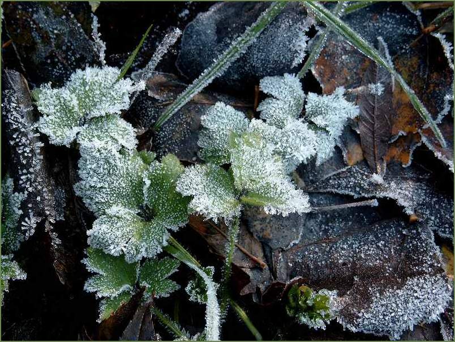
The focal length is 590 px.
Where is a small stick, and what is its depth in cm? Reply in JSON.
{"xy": [347, 205], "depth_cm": 16.4}
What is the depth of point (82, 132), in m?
0.152
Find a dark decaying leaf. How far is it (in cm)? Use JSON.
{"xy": [375, 115], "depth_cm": 17.0}
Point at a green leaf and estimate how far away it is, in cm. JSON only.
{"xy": [128, 234], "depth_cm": 14.7}
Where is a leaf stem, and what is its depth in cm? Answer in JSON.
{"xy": [228, 266], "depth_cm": 15.4}
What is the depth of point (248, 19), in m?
0.165
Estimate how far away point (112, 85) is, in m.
0.155
